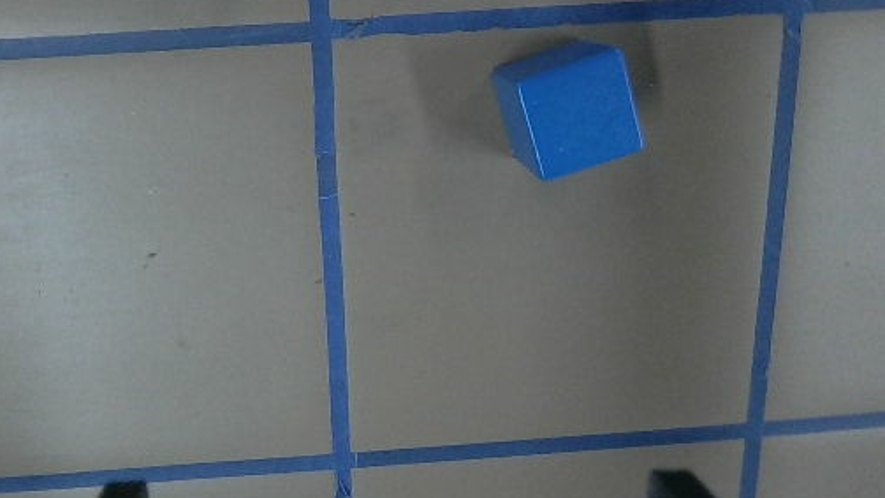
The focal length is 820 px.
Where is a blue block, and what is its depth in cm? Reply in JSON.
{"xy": [569, 111], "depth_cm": 36.3}
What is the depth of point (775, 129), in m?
0.422
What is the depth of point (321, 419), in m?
0.454
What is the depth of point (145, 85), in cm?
40.2
